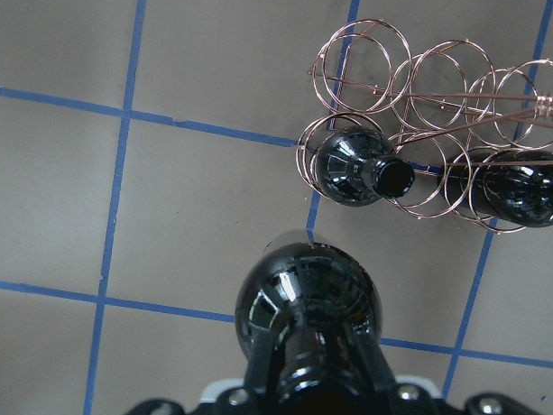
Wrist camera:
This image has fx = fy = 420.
[INFO] the spot at (240,13) depth estimate: 48 cm
[INFO] the spot at (468,59) depth estimate: 51 cm
[INFO] the spot at (512,82) depth estimate: 51 cm
[INFO] the spot at (382,281) depth estimate: 55 cm
[INFO] the spot at (212,106) depth estimate: 50 cm
[INFO] the spot at (268,171) depth estimate: 52 cm
[INFO] the spot at (87,173) camera depth: 51 cm
